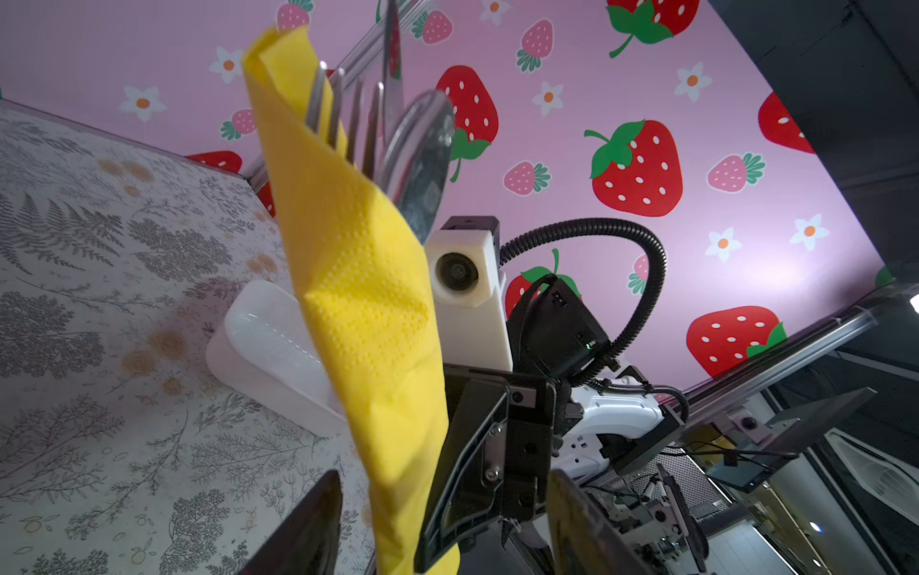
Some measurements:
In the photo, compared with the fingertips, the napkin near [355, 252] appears higher.
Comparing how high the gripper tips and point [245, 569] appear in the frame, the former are higher.
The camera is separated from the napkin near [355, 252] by 3 inches.
